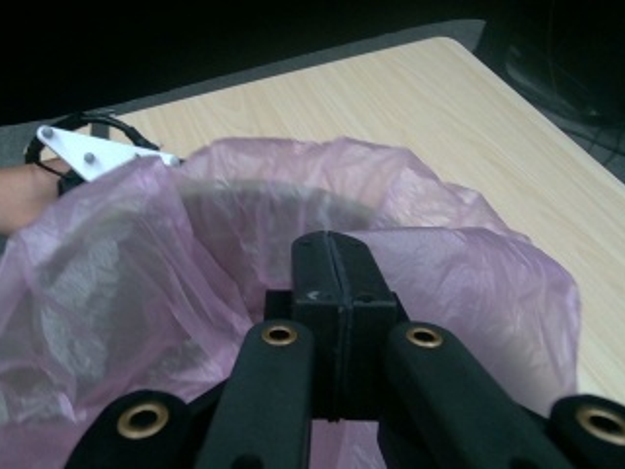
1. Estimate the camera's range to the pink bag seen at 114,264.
17.3 centimeters.
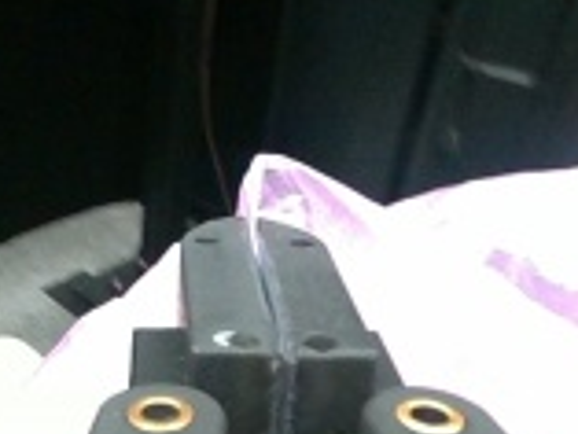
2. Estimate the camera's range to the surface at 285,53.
153.7 centimeters.
